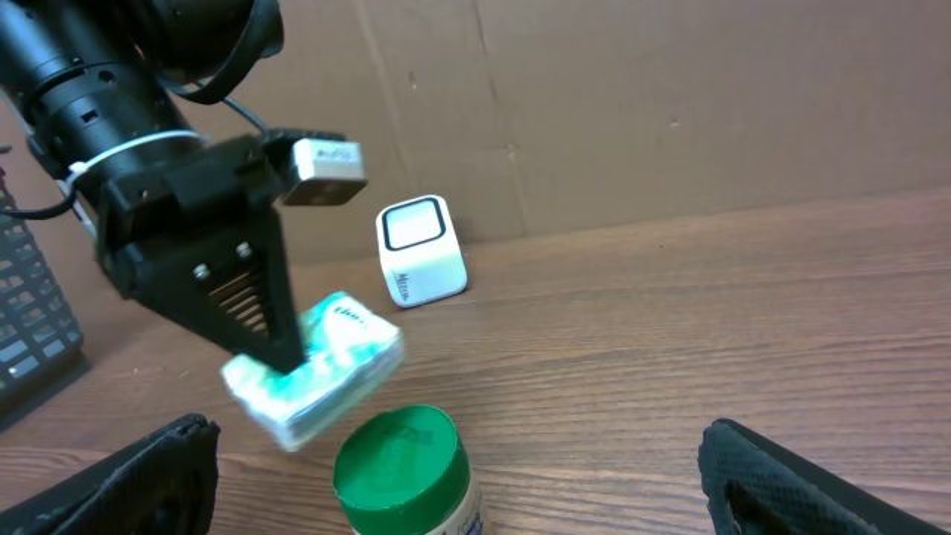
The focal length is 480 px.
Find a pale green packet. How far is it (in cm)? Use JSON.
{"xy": [294, 401], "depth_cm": 21.6}
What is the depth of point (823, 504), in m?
0.06
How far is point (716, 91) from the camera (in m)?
0.51
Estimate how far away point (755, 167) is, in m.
0.54
